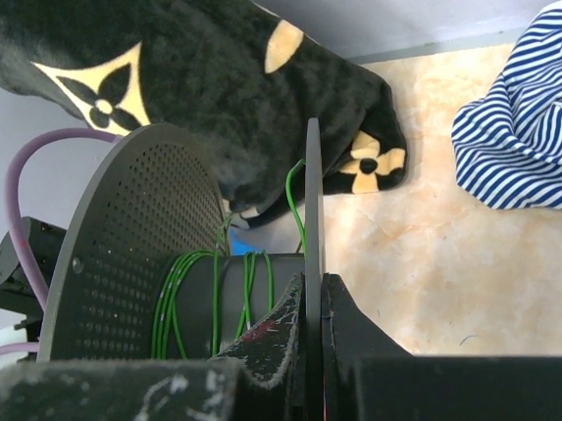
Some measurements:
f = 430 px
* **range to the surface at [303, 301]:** 11.3 centimetres
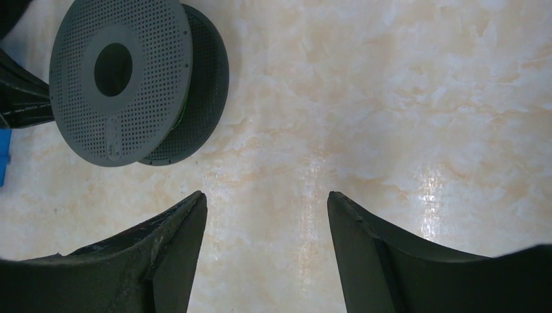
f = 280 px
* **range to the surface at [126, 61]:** 30.0 centimetres
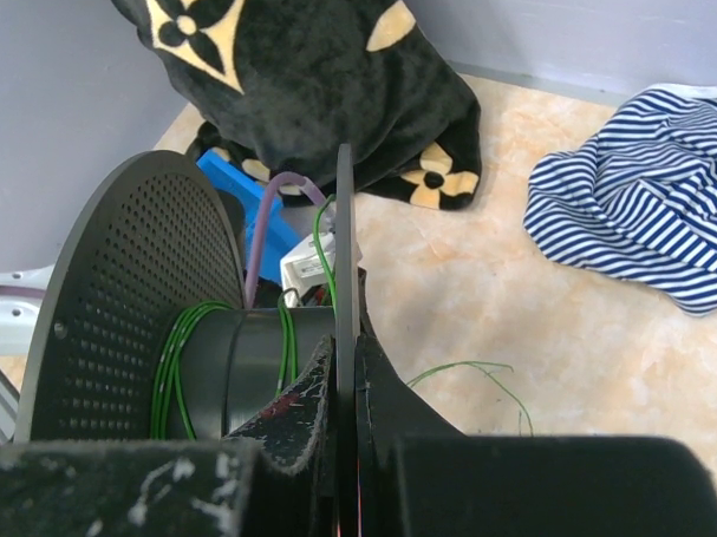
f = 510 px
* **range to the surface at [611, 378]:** 46.5 centimetres
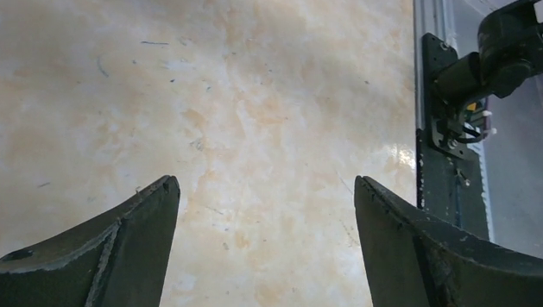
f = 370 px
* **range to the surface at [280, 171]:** 35.5 centimetres
